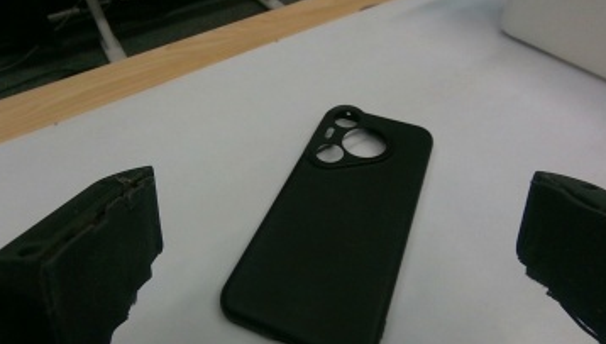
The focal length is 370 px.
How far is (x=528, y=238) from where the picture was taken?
87 mm

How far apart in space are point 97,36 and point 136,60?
1547 millimetres

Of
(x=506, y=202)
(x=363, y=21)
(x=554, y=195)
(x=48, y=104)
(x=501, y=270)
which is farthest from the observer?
(x=363, y=21)

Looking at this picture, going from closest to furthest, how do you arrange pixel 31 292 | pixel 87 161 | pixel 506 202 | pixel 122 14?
1. pixel 31 292
2. pixel 506 202
3. pixel 87 161
4. pixel 122 14

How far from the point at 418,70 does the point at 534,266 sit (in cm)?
25.7

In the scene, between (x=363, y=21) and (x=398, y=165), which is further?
(x=363, y=21)

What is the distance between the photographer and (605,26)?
0.921ft

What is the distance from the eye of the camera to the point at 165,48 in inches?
15.26

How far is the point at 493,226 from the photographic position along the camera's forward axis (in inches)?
8.28

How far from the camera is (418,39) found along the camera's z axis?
0.349m

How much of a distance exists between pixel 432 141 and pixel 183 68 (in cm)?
24.9

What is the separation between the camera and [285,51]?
1.113 ft

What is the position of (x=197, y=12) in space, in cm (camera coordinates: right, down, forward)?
(-51.2, -77.1, 177.2)

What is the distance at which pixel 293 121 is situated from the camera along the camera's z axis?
0.275 meters

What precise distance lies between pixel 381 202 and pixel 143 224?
15.5 centimetres

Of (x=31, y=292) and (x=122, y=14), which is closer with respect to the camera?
(x=31, y=292)

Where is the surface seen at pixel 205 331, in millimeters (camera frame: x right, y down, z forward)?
(-46, 76, 175)

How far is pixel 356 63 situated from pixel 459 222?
0.173 m

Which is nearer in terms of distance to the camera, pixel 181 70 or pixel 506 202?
pixel 506 202

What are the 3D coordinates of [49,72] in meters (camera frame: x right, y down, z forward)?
(-1.009, -0.399, 1.458)

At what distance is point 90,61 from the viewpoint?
150.5cm

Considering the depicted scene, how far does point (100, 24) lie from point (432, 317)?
1.640 metres

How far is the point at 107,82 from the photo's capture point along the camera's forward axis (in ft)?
1.139
